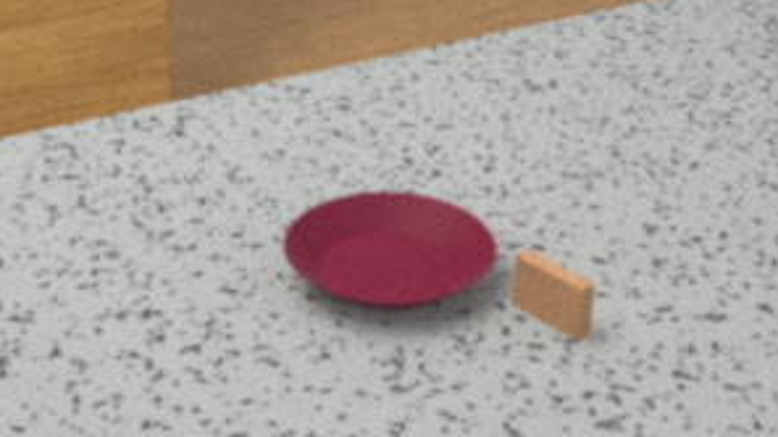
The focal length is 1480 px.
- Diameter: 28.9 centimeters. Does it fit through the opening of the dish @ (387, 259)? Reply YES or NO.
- NO.
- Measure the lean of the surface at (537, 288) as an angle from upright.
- ~0 degrees.
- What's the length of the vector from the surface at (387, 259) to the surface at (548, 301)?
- ~12.7 centimeters.
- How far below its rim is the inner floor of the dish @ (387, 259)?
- ~2.0 centimeters.
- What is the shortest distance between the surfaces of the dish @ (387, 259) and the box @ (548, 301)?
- ~1.7 centimeters.
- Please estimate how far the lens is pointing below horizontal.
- ~30 degrees.
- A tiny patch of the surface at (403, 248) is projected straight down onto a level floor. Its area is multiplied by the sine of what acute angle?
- ~89 degrees.
